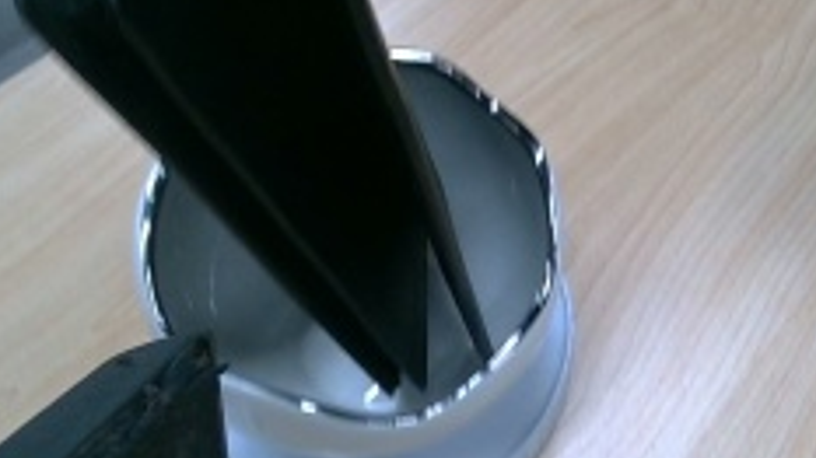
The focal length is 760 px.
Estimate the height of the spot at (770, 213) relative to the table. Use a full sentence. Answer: The spot at (770, 213) is 0 mm above the table.
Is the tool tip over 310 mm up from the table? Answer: nope
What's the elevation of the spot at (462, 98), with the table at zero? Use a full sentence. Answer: Measured up from the table, the spot at (462, 98) is at 91 mm.
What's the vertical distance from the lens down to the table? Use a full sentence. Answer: The camera is 264 mm above the table.
